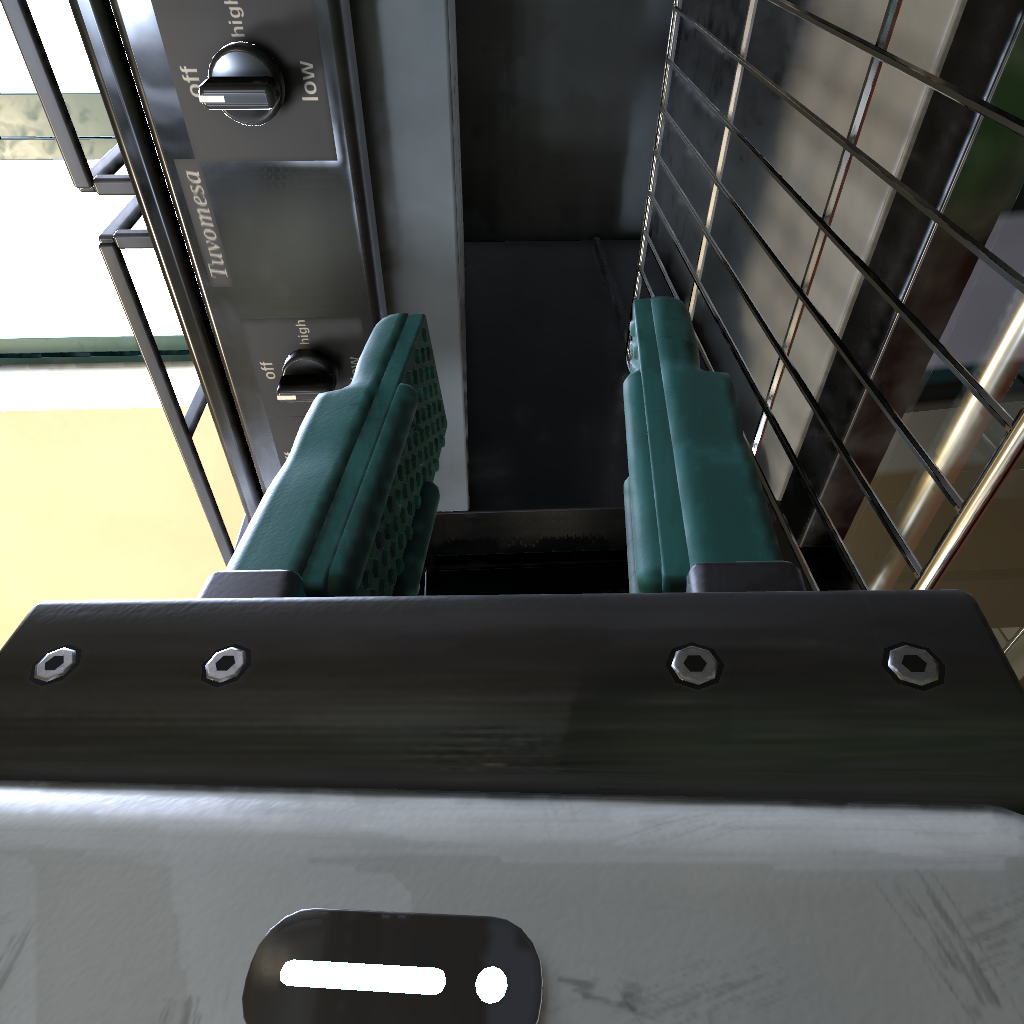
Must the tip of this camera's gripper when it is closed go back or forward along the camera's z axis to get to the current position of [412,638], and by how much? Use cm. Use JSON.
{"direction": "back", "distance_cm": 8.3}

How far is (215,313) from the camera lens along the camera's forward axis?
0.366m

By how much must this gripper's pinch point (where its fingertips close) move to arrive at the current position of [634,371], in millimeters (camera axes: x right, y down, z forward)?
(17, 6, -26)

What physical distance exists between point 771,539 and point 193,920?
0.069m

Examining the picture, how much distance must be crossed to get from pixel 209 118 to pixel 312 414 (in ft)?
0.850

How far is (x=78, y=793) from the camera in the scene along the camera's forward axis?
5.9 cm

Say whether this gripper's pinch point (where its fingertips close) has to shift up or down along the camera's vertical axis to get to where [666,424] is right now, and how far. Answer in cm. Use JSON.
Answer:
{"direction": "down", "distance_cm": 1.8}

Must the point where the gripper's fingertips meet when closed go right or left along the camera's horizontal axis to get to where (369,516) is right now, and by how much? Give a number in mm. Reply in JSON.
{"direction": "left", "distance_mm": 24}

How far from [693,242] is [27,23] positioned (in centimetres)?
57.0

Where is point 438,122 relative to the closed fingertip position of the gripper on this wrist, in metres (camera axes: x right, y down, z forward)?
(-0.040, -0.157, 0.191)

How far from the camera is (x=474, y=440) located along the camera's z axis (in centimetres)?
58.3

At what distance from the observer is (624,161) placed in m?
0.810

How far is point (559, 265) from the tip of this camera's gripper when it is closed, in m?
0.719

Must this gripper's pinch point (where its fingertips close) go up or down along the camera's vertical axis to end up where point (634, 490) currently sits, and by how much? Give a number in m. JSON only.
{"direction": "down", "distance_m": 0.028}

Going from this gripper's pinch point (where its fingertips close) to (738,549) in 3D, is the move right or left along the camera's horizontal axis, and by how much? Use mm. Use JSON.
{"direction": "right", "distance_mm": 22}

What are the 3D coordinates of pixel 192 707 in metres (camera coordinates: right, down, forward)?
(-0.029, 0.018, 0.064)

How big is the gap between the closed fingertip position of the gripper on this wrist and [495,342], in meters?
0.562

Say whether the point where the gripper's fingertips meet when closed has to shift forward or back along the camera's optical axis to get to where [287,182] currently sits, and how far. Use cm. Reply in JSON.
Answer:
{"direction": "forward", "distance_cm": 17.3}

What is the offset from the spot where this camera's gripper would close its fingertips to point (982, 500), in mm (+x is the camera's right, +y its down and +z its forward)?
(130, 28, 52)

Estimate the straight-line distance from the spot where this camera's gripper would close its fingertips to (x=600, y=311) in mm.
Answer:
625
